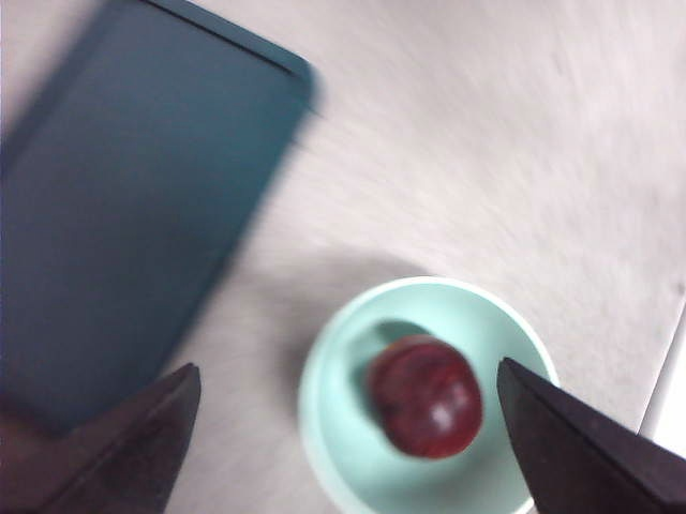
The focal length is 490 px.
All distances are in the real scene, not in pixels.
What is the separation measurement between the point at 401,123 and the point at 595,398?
0.662 ft

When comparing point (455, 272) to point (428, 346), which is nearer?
point (428, 346)

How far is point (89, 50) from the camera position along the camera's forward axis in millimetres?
309

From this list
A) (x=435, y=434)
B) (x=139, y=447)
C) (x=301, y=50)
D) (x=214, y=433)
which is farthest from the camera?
(x=301, y=50)

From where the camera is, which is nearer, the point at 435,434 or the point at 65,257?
the point at 435,434

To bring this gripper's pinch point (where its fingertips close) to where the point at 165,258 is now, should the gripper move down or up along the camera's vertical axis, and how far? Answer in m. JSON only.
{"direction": "up", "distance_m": 0.029}

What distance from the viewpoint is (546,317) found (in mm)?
290

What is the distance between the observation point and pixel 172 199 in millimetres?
292

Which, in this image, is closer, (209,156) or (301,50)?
(209,156)

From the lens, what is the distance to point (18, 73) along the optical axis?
0.306 meters

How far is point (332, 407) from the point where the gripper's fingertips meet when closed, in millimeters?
161

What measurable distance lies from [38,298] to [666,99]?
40.9 centimetres

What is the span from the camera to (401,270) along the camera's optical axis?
0.962 ft

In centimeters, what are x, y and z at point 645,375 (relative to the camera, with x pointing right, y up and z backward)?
(17.1, -6.9, -28.5)

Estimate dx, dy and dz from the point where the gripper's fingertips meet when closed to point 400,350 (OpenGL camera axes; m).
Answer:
(0.023, -0.016, -0.116)

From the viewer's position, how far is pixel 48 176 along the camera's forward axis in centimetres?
29.1

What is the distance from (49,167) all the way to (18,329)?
0.096 meters

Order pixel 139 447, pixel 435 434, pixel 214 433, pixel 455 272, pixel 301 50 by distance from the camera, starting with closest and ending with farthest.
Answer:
pixel 139 447, pixel 435 434, pixel 214 433, pixel 455 272, pixel 301 50

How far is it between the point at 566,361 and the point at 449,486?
0.099 meters

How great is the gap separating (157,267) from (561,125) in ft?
0.873

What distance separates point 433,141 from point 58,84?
0.777 feet

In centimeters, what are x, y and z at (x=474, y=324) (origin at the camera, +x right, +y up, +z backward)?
(6.6, -3.6, -26.2)

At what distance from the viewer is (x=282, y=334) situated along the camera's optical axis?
0.282 m

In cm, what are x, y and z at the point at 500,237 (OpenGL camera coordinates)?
(9.1, 1.3, -29.9)

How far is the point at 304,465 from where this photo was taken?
0.269m

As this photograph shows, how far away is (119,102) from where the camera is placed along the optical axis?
30.2cm

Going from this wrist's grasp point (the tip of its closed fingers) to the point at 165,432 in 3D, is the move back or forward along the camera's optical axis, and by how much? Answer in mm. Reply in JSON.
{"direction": "back", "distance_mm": 20}
